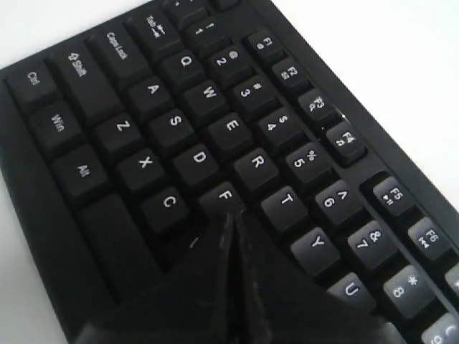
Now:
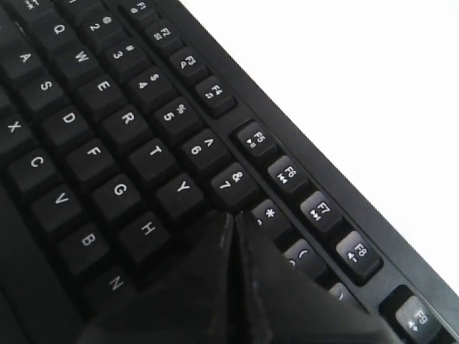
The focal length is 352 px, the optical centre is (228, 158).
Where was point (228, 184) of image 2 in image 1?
[365, 244]
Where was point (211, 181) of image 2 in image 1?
[347, 239]
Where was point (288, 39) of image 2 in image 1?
[403, 79]
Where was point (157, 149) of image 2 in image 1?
[288, 198]
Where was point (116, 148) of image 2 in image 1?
[246, 193]
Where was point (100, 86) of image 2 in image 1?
[229, 125]
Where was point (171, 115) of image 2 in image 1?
[302, 161]
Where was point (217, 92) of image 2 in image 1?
[349, 140]
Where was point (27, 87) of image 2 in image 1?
[157, 121]
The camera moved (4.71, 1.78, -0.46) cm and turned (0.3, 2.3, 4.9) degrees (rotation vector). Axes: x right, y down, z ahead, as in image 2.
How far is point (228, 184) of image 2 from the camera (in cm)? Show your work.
Match in image 1: (365, 244)
Lens distortion: small
Without the rotation = (365, 244) rotated by (-0.3, -2.3, -4.9) degrees = (356, 233)
Shift in x = 356 - 228 = 128 px
Pixels from centre = 356 - 228 = 128 px
Depth = (focal length * move right - pixels from centre * move ahead) / shift = (352 * 4.71 - 128 * (-0.46)) / 128 = (1657.92 - (-58.88)) / 128 = 1716.8 / 128 = 13.4 cm
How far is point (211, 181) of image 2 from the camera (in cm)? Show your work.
Match in image 1: (347, 239)
Lens distortion: small
Without the rotation = (347, 239) rotated by (-0.3, -2.3, -4.9) degrees = (338, 230)
Shift in x = 338 - 211 = 127 px
Pixels from centre = 338 - 228 = 110 px
Depth = (focal length * move right - pixels from centre * move ahead) / shift = (352 * 4.71 - 110 * (-0.46)) / 127 = (1657.92 - (-50.6)) / 127 = 1708.52 / 127 = 13.5 cm
